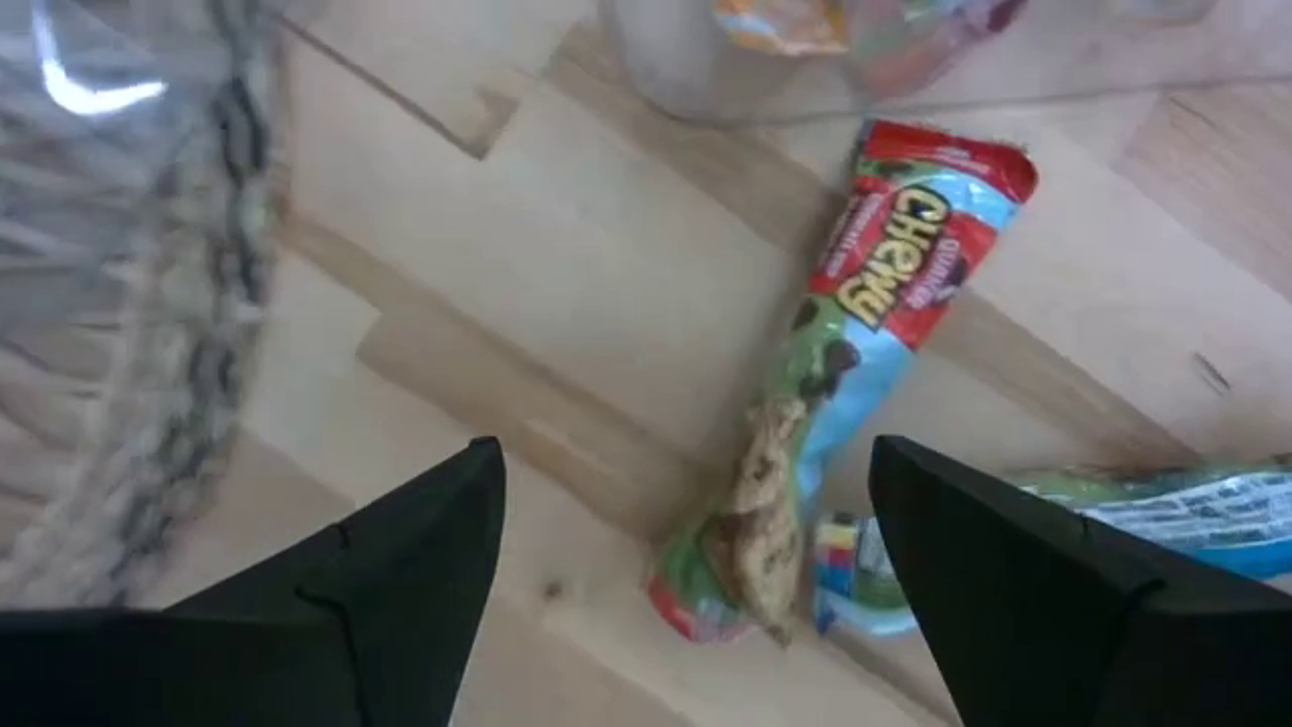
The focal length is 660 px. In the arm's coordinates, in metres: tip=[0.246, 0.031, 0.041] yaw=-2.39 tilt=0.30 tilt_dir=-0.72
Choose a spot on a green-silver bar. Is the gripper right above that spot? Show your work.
Green-silver bar: at (1161, 501)
Spot straight below the gripper: (693, 421)
Offset right in the image ≈ 0.103 m
Offset up in the image ≈ -0.014 m
Image right, in the arm's axes = (cos(yaw), sin(yaw)) = (cos(-2.39), sin(-2.39)) = (-0.731, -0.683)
Image up, in the arm's axes = (-sin(yaw), cos(yaw)) = (0.683, -0.731)
Move = offset right × image right + offset up × image up = 0.103 × (-0.731, -0.683) + (-0.014) × (0.683, -0.731) = (-0.085, -0.060) m
Goal = tip + move = (0.246, 0.031) + (-0.085, -0.060) = (0.161, -0.029) m
Length of the move = √((-0.085)² + (-0.060)²) = 0.104 m
Lined up (within 0.02 m)? 0.104 ≥ 0.02, so no
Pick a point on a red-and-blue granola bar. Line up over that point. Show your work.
Red-and-blue granola bar: at (871, 346)
Spot straight below the gripper: (693, 421)
Offset right in the image ≈ 0.036 m
Offset up in the image ≈ 0.020 m
Image right, in the arm's axes = (cos(yaw), sin(yaw)) = (cos(-2.39), sin(-2.39)) = (-0.731, -0.683)
Image up, in the arm's axes = (-sin(yaw), cos(yaw)) = (0.683, -0.731)
Move = offset right × image right + offset up × image up = 0.036 × (-0.731, -0.683) + 0.020 × (0.683, -0.731) = (-0.013, -0.039) m
Goal = tip + move = (0.246, 0.031) + (-0.013, -0.039) = (0.233, -0.008) m
Length of the move = √((-0.013)² + (-0.039)²) = 0.041 m
Lined up before the move (within 0.02 m)? 0.041 ≥ 0.02, so no
